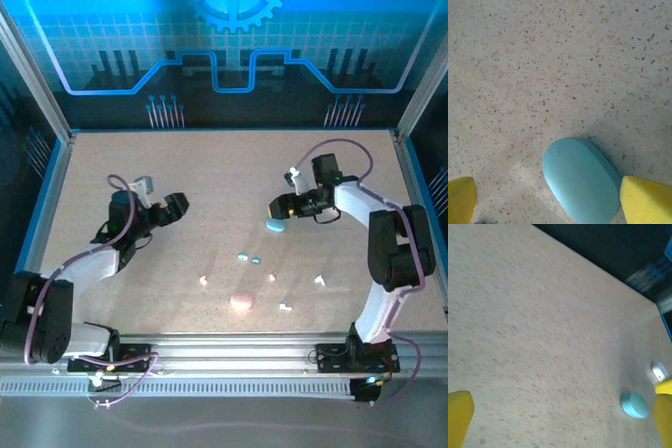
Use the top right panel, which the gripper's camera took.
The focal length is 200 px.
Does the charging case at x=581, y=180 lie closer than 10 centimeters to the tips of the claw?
Yes

